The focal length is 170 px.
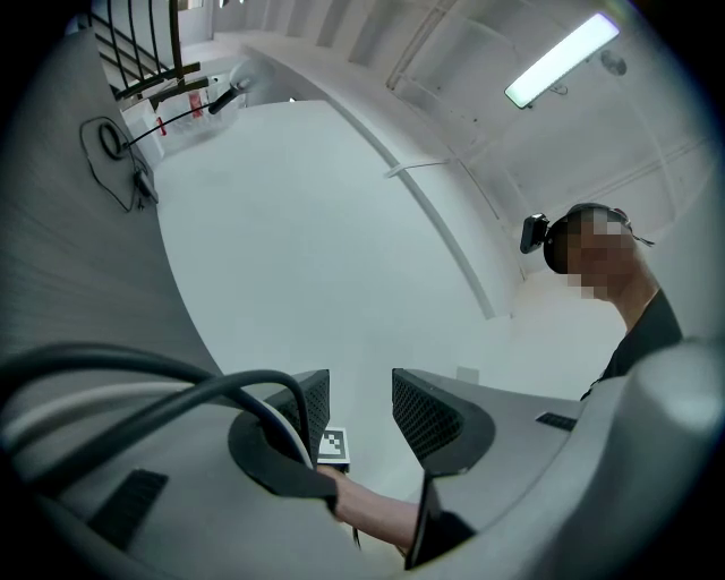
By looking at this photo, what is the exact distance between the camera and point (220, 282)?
0.539 metres

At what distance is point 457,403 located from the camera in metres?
0.062

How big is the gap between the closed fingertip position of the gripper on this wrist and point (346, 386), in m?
0.624

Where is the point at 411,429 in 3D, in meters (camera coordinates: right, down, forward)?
(0.032, 0.091, 0.087)

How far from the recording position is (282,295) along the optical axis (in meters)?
0.622

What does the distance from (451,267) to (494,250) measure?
2.046ft

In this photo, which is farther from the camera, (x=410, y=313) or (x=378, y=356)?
(x=410, y=313)

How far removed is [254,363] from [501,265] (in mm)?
1793

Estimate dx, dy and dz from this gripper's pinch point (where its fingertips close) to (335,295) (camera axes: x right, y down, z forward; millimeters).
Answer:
(-115, -18, 594)

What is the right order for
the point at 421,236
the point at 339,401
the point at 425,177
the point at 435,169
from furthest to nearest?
1. the point at 435,169
2. the point at 425,177
3. the point at 421,236
4. the point at 339,401

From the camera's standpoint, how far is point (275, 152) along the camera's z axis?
0.757 m

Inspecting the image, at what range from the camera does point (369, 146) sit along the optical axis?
1.053 m

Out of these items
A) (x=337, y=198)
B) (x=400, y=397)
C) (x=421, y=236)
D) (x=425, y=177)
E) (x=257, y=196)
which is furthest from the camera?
(x=425, y=177)

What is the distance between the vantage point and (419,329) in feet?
2.688

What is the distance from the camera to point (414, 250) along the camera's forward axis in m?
0.932

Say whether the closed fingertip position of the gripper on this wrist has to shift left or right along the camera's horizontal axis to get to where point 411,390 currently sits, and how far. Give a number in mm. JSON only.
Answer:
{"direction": "right", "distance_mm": 22}

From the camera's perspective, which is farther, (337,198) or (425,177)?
(425,177)

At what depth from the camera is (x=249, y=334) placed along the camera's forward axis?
1.780 ft

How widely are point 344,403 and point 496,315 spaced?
1.141 m

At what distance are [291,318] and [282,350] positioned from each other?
0.123m

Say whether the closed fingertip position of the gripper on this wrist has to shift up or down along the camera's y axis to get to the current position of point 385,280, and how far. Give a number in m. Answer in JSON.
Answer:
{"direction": "up", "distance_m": 0.084}

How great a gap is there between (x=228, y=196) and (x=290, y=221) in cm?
33.1

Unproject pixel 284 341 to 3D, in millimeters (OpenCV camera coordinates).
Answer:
(-283, 203, 585)

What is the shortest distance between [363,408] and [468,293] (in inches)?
37.00

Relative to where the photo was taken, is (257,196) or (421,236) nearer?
(257,196)

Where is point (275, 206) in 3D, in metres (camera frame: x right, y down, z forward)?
(-0.390, -0.365, 0.691)

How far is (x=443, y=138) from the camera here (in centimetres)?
148.7
